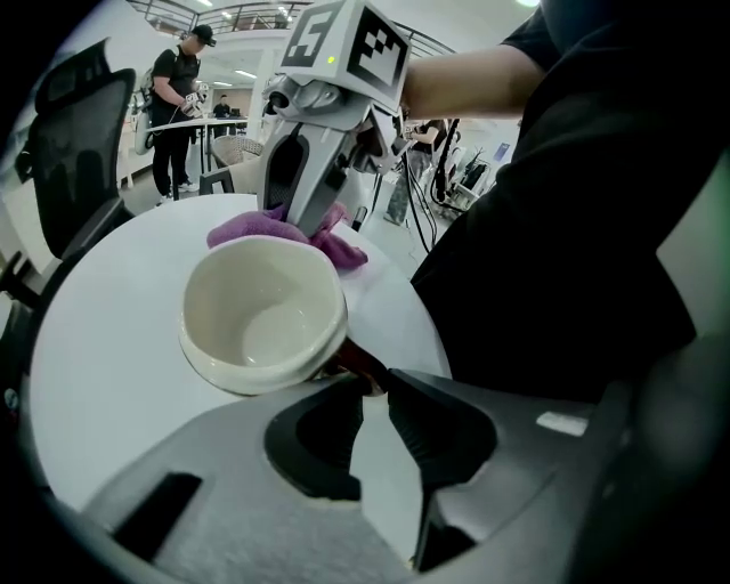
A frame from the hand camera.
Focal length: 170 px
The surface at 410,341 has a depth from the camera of 18.3 cm.
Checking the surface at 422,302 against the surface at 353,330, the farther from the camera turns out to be the surface at 422,302.
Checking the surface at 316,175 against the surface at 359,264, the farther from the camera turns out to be the surface at 359,264.
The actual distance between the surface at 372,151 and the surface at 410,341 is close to 19.4 cm.
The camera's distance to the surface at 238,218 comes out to 11.1 cm.
